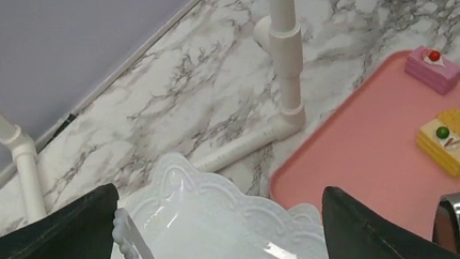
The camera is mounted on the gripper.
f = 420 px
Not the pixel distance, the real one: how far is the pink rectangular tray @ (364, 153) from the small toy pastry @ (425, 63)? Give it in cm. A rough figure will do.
15 centimetres
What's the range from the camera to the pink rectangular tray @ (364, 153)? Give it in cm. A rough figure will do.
53 centimetres
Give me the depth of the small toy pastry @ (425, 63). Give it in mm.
552 millimetres
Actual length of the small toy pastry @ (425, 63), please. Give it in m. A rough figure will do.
0.07 metres
